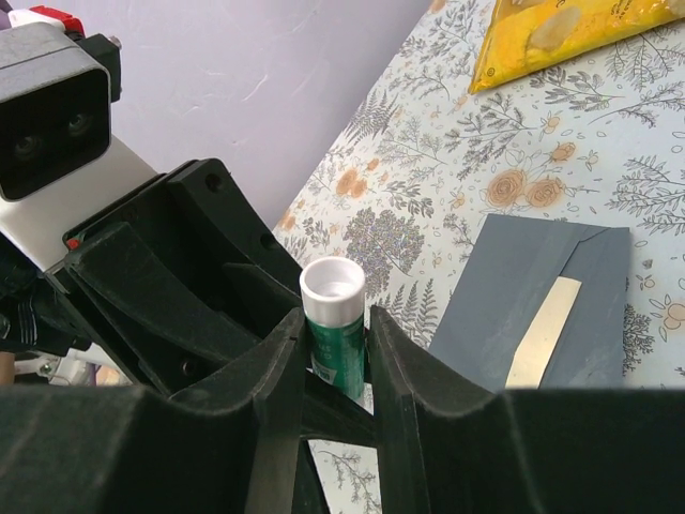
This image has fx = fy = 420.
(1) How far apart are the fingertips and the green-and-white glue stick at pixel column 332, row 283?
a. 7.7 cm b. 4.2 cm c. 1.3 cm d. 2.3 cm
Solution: d. 2.3 cm
